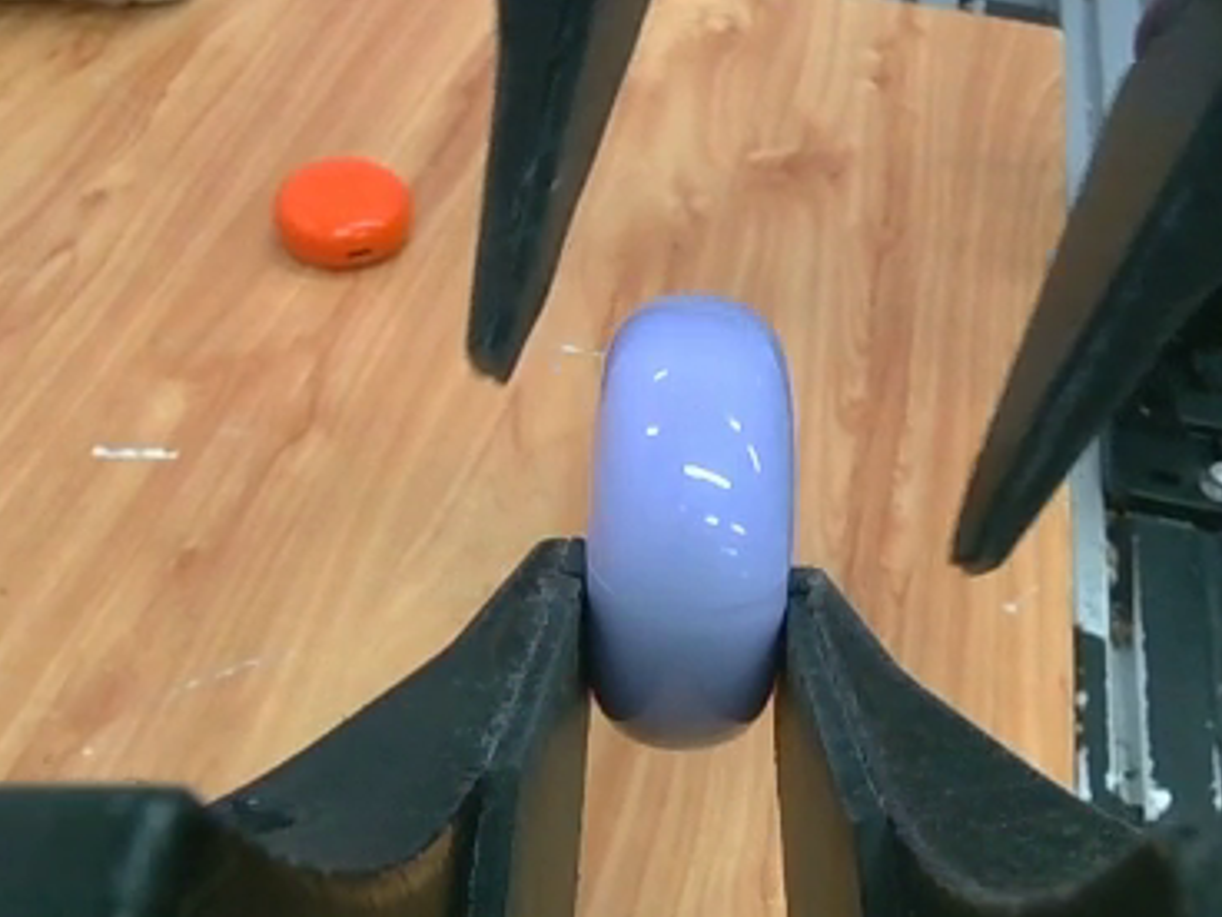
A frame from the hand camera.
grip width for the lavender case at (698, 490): 2.0 centimeters
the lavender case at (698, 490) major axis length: 4.7 centimeters
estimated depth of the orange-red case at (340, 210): 46.6 centimeters
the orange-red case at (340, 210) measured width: 4.9 centimeters
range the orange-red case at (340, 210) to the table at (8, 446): 13.7 centimeters
